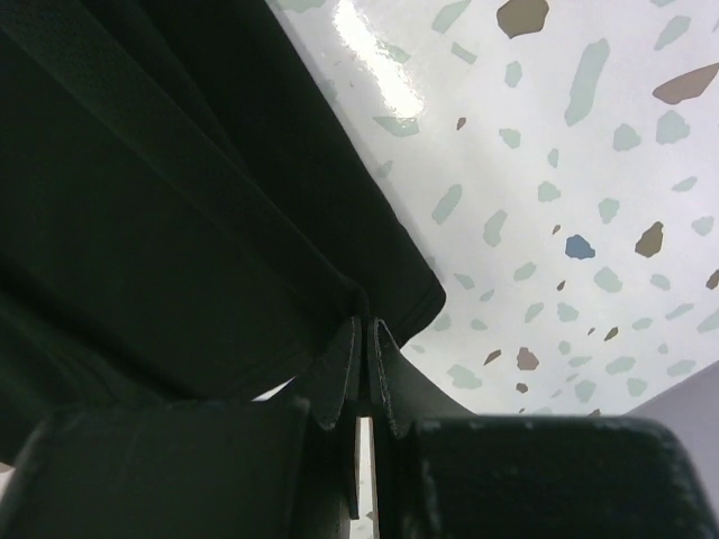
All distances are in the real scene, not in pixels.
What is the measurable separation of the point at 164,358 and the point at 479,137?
0.18 meters

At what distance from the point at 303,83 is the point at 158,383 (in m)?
0.16

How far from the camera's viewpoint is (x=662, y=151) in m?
0.20

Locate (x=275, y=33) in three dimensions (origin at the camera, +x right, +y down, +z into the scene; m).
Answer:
(-0.031, -0.082, 0.147)

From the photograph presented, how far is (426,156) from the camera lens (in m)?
0.18

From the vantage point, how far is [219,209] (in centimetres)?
16.3

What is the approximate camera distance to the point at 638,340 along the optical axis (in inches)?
10.19

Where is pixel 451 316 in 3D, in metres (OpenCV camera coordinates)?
(0.042, 0.020, 0.227)

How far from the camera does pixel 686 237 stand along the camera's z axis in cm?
22.4

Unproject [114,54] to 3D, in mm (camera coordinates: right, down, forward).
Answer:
(-80, -70, 137)

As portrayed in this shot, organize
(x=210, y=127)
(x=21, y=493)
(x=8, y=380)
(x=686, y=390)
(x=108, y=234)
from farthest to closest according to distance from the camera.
1. (x=686, y=390)
2. (x=8, y=380)
3. (x=108, y=234)
4. (x=210, y=127)
5. (x=21, y=493)

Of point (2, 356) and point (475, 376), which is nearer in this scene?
point (2, 356)

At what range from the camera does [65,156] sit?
0.521 ft

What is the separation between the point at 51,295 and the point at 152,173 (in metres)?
0.07

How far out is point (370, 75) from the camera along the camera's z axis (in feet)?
0.53

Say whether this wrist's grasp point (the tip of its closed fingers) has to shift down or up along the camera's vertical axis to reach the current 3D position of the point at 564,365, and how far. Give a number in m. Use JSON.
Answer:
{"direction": "down", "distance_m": 0.035}

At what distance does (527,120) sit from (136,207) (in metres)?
0.16

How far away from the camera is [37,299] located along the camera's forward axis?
0.609 ft

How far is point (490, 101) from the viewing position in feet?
0.57

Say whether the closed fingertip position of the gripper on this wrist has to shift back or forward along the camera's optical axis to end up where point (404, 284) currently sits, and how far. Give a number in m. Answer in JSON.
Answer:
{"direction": "forward", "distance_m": 0.055}

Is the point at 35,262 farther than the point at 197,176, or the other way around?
the point at 35,262

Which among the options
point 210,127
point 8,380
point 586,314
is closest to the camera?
point 210,127

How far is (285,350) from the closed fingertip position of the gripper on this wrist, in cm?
8.4

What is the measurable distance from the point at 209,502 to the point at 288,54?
0.15m

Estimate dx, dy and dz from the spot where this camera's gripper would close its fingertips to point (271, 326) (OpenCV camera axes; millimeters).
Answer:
(-45, 6, 63)

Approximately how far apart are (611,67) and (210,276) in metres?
0.19

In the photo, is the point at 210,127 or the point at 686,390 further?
the point at 686,390
